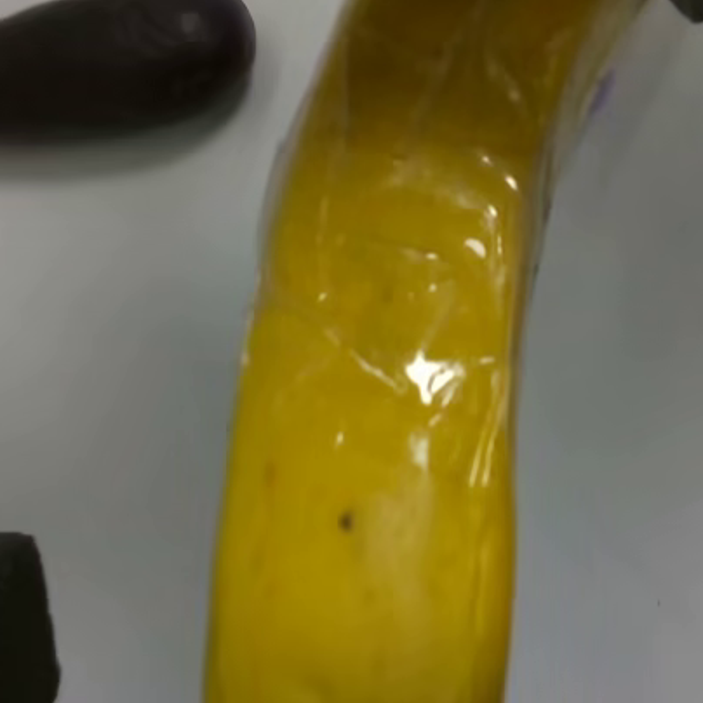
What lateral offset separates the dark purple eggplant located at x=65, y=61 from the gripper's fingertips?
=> It comes to 9.7 centimeters to the left.
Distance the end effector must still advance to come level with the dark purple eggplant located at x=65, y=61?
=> Roughly 21.9 centimeters ahead of the tips.
